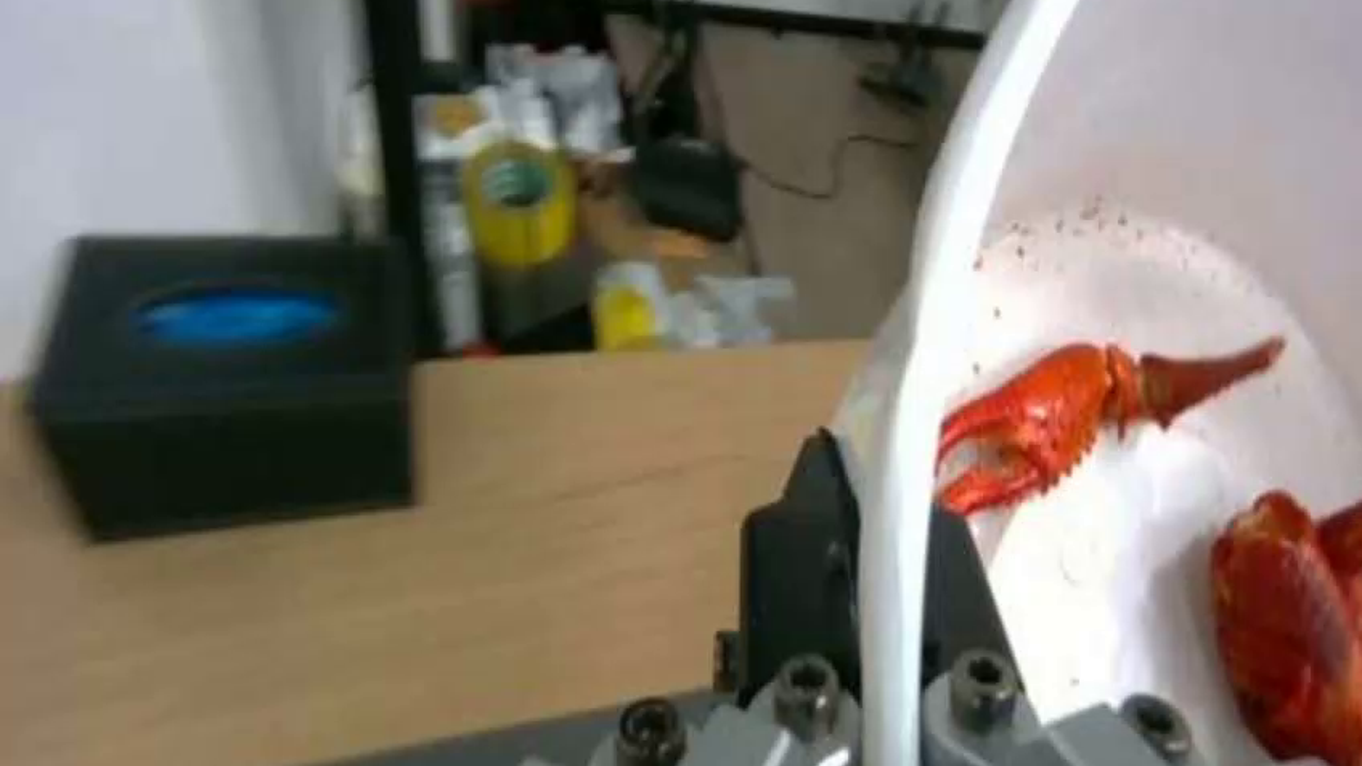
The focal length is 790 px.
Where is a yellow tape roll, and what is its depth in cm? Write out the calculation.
Location: (516, 187)
Opposite edges: (466, 204), (574, 204)
Size in pixels = 574 - 466 = 108 px
True size ≈ 12.0 cm
Distance from the camera = focal length * true size / size in pixels = 790 * 12.0 / 108 = 87.8 cm
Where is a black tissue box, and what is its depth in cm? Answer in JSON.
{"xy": [222, 383], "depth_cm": 48.3}
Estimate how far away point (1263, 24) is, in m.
0.181
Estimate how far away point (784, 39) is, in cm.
286.9
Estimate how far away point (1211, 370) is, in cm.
21.5
